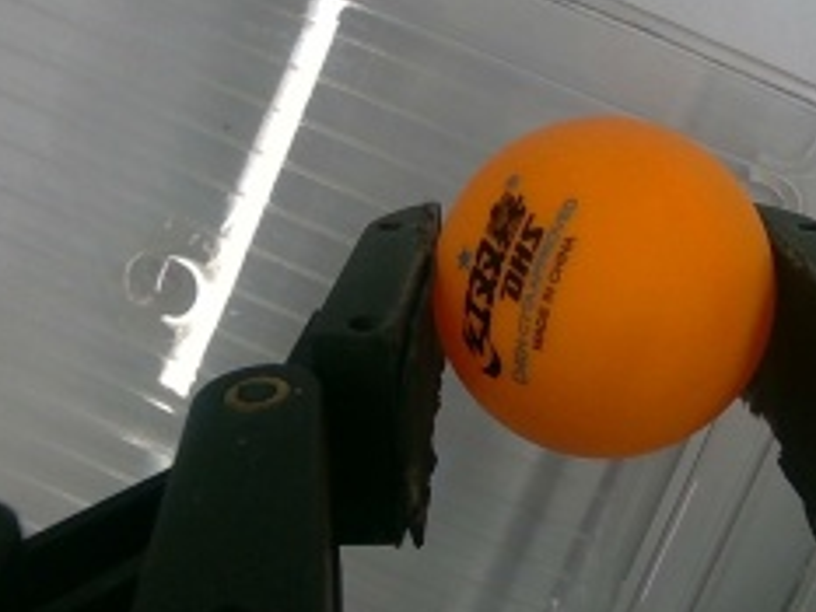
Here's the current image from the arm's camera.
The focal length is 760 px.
The orange ball lies at roughly 7 centimetres from the camera.
Measured across, the orange ball comes to 4 centimetres.
